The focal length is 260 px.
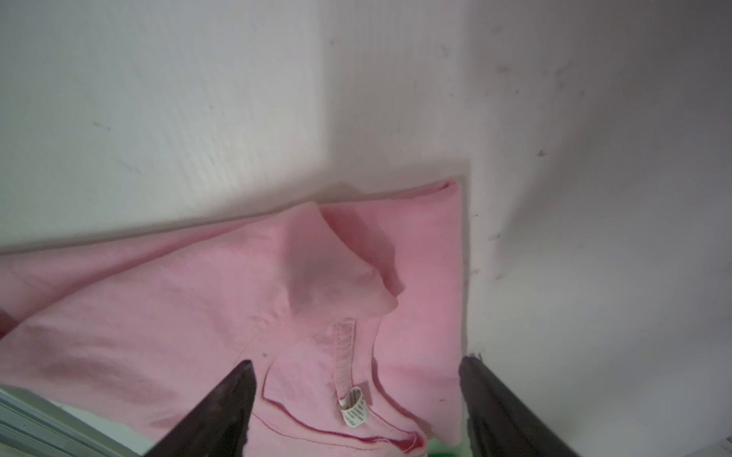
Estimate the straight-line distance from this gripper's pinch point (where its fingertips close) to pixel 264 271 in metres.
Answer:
0.053

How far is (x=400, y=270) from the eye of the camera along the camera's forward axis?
120 mm

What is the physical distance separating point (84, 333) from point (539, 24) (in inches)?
8.11

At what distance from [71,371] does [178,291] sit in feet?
0.256

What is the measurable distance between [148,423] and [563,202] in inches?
10.18

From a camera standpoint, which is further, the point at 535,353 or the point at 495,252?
the point at 535,353

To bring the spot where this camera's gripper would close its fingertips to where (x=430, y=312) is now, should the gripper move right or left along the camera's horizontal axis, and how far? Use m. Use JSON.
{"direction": "right", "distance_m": 0.037}

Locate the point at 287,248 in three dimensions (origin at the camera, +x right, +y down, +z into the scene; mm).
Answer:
(-29, 8, 100)

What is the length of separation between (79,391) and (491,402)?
19.6 centimetres

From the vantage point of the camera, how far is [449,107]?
84mm

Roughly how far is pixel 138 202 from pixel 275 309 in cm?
6.6

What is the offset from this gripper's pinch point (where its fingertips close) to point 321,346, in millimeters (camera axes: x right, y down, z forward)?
(-21, 9, 40)

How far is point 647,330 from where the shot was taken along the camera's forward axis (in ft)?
0.532

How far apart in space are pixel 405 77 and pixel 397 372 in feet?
0.546

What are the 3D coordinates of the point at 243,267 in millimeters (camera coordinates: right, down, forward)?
(-48, 16, 104)

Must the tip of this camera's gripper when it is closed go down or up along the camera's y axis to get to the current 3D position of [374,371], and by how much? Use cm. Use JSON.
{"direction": "down", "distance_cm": 4.1}

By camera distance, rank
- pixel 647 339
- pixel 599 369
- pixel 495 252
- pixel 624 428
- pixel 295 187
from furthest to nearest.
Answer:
pixel 624 428
pixel 599 369
pixel 647 339
pixel 495 252
pixel 295 187

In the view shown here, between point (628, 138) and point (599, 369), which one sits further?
point (599, 369)

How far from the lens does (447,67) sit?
0.077m

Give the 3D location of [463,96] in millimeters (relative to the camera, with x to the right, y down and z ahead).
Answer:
(33, -39, 82)

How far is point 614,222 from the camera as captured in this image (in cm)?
11.4

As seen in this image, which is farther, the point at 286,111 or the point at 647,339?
the point at 647,339

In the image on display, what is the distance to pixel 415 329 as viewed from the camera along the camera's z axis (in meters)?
0.147

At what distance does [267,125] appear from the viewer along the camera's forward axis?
8.4 centimetres

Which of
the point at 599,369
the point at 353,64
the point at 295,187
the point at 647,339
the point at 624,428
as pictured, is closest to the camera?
the point at 353,64

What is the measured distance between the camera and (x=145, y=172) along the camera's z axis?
92mm

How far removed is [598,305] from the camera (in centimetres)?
14.7
